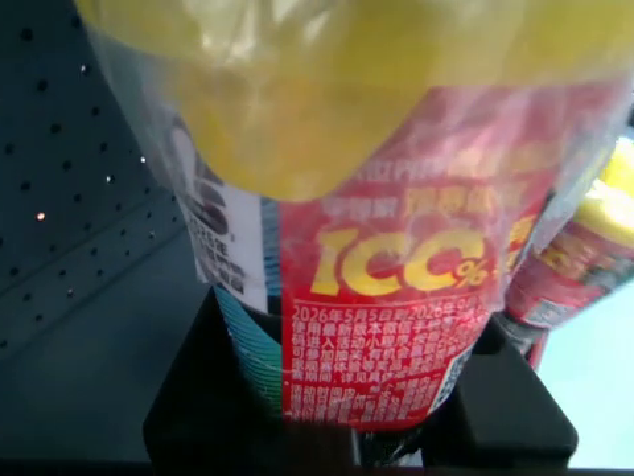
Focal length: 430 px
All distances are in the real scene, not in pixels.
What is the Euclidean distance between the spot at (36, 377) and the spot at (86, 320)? approximately 1.8 in
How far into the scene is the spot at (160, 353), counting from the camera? approximately 11.3 in
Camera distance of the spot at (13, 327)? approximately 10.2 in
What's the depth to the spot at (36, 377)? approximately 10.2 in
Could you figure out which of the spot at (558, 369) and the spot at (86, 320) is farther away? the spot at (558, 369)
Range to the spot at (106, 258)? approximately 11.9 in
